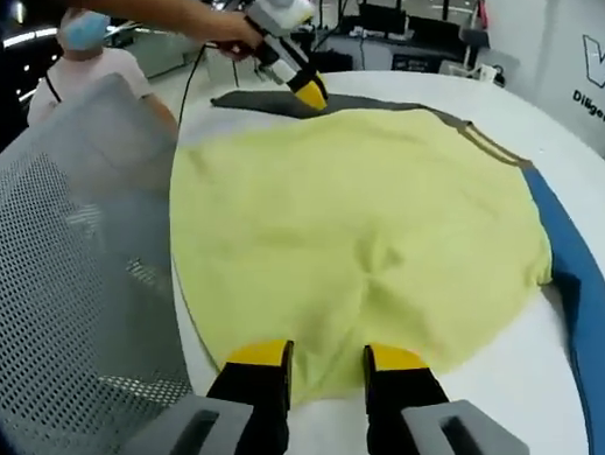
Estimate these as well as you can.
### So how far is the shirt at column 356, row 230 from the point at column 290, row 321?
approx. 82 millimeters

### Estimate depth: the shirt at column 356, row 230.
approx. 178 millimeters

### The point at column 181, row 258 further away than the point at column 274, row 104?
no

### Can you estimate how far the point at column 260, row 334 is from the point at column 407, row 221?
approx. 135 millimeters

